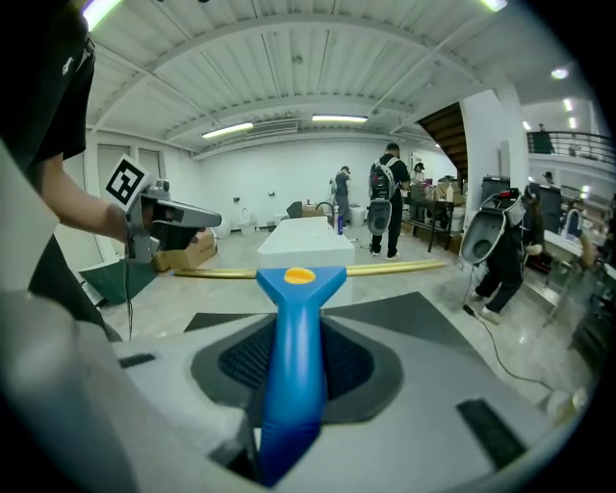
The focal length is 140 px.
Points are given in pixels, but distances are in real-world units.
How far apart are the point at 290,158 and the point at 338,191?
1.59 meters

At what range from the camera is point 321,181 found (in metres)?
3.79

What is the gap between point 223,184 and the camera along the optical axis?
3.78m

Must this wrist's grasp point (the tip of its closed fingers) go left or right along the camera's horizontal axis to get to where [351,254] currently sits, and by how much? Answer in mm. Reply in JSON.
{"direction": "right", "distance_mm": 369}

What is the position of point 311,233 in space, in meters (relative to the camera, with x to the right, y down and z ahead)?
(0.098, -0.114, 1.454)

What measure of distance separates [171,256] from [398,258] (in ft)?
11.85

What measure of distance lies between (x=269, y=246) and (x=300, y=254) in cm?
32.6

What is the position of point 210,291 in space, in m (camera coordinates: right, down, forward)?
(-1.124, 0.573, 1.573)

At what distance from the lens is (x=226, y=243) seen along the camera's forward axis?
10.889 feet

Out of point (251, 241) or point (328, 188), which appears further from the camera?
point (328, 188)

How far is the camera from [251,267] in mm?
2107

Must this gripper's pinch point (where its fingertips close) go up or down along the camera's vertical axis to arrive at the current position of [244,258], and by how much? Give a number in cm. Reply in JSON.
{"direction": "down", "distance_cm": 18.5}

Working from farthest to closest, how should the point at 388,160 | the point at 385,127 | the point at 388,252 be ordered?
the point at 385,127 → the point at 388,252 → the point at 388,160

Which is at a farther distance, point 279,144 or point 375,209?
point 279,144

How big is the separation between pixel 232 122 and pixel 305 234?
10.395 ft

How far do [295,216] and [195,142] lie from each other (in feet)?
10.79

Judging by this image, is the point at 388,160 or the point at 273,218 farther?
the point at 273,218

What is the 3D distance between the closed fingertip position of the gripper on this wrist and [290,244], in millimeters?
1088

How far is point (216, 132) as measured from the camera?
2263 millimetres

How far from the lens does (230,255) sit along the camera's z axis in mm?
2586

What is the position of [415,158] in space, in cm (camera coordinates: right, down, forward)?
(339.8, -258.6, 329.7)

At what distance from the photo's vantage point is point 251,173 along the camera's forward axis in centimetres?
371.3

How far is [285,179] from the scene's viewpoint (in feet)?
12.41

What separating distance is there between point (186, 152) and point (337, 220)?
4370mm

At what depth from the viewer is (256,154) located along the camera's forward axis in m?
3.52

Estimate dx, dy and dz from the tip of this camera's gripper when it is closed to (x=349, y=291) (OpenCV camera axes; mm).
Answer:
(401, 327, 1016)

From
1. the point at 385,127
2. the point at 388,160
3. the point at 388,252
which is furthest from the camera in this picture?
the point at 385,127
